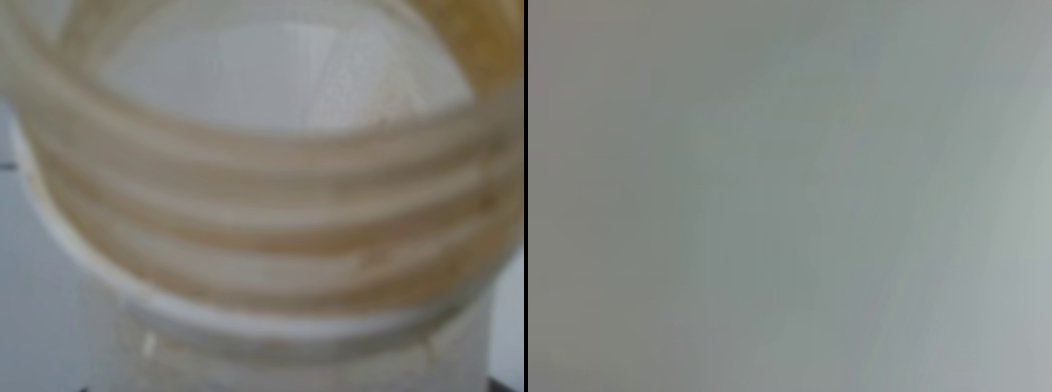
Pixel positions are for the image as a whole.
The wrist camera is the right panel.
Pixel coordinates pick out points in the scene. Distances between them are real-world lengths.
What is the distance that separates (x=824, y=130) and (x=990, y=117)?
7.6 centimetres

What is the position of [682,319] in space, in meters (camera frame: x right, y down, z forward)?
(-0.038, 0.044, 0.288)

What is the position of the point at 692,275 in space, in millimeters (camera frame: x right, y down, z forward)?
(-35, 29, 295)

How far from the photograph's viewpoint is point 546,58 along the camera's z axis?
0.332 meters

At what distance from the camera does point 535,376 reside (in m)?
0.275

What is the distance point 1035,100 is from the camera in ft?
1.146

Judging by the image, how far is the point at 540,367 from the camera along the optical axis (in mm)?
277

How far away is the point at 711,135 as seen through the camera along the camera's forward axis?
0.323 metres

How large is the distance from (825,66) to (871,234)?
3.26 inches

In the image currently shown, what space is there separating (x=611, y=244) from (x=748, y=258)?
0.050m

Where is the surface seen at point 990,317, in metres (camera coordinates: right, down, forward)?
(0.077, 0.047, 0.301)

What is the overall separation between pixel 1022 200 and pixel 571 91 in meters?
0.193

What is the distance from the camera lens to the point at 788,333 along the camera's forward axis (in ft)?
0.949

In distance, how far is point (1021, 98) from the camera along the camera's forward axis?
349 millimetres

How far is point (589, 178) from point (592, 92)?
4.0 centimetres

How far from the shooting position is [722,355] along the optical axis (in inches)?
11.15

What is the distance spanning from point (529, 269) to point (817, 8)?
16.9 cm

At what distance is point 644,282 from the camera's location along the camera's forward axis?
29.2cm
